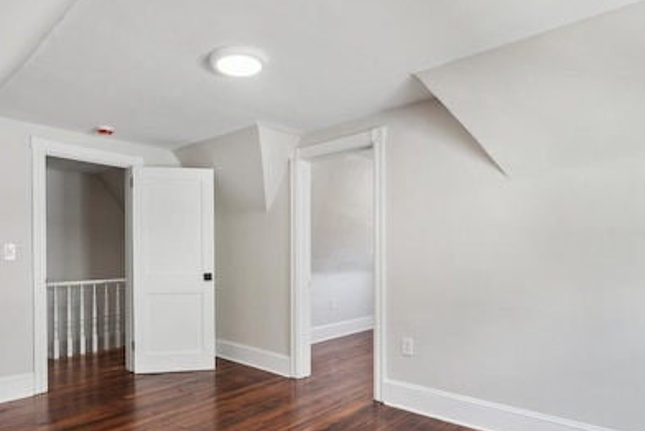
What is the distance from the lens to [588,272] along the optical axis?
258 cm

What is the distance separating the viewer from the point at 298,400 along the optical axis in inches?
125

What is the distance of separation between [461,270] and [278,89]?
1.73 meters

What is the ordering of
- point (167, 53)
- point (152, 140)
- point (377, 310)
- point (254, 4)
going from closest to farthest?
point (254, 4), point (167, 53), point (377, 310), point (152, 140)

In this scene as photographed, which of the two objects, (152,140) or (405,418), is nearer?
(405,418)

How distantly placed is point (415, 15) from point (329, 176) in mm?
2995

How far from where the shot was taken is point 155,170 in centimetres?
392

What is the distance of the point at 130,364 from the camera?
12.5ft

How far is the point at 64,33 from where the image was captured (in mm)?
1921

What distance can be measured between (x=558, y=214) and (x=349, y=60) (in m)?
1.54

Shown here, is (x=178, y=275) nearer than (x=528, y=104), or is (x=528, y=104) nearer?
(x=528, y=104)

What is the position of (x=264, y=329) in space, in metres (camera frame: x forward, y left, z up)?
(4.02, 0.60, -1.14)

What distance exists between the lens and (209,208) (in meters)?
4.11

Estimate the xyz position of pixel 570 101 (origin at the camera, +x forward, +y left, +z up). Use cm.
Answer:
(243, -127, 58)

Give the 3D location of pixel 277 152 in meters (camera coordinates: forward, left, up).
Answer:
(3.79, 0.44, 0.55)

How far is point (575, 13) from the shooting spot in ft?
6.86

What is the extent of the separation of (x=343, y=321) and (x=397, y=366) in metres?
2.52

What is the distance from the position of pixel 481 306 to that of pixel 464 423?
2.63ft

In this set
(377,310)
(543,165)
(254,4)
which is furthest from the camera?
(377,310)

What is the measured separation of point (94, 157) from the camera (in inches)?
144

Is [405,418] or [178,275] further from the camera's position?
[178,275]

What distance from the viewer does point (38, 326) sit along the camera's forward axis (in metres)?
3.14

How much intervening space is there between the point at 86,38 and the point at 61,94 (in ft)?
2.90
